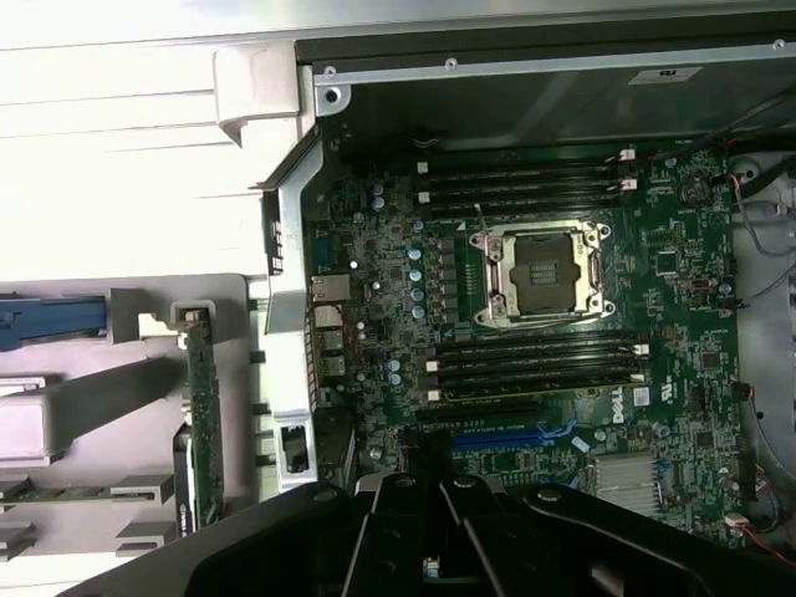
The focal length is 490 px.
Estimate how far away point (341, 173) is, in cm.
34.3
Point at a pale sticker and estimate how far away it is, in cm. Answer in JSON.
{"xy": [639, 392], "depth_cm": 35.3}
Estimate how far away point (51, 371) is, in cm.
36.0
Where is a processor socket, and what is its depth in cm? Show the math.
Location: (542, 266)
Endpoints: (485, 278), (600, 270)
Span in the image = √((600 - 485)² + (278 - 270)²) = 115 px
Real span ≈ 8.2 cm
Distance from the camera = focal length · real span / span in the image = 490 · 8.2 / 115 = 34.9 cm
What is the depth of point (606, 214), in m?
0.348
